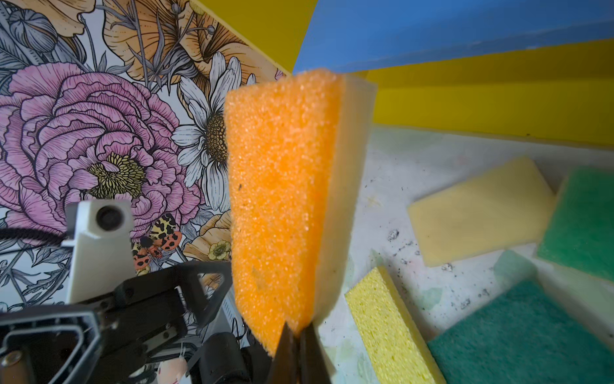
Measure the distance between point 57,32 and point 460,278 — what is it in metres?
0.657

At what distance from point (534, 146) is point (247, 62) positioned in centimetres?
52.8

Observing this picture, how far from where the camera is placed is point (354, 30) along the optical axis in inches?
9.27

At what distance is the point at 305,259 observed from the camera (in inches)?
2.83

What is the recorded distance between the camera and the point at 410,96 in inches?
12.64

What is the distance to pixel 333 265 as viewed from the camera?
77 millimetres

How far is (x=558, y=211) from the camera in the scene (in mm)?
177

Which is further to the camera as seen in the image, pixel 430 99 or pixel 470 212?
pixel 430 99

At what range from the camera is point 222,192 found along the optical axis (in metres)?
0.573

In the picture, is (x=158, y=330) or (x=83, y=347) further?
(x=158, y=330)

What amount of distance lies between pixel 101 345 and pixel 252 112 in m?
0.135

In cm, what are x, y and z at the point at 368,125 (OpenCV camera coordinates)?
(2.0, -2.0, 7.3)

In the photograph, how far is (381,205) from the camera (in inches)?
12.78

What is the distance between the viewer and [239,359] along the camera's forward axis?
309 millimetres

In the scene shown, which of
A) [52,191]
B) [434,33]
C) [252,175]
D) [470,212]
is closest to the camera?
[252,175]

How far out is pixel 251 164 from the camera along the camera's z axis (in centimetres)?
9.4

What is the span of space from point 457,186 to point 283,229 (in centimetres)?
23.9

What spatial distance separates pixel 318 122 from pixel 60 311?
167mm

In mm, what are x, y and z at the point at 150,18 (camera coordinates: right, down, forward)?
(-287, -295, 411)

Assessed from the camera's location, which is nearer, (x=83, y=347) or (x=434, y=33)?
(x=83, y=347)

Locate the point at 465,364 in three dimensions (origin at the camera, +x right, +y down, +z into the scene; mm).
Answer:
(148, 151, 203)

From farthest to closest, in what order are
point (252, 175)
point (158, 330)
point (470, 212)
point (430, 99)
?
1. point (430, 99)
2. point (470, 212)
3. point (158, 330)
4. point (252, 175)

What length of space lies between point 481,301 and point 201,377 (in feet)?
1.192
